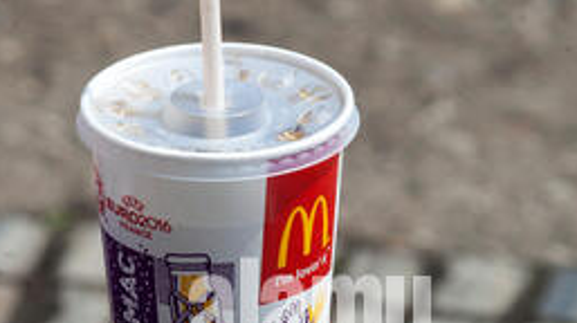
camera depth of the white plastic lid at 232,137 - 86.4 cm.
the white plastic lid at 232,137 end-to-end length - 9.4 cm.
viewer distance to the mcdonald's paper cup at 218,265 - 86.4 cm.
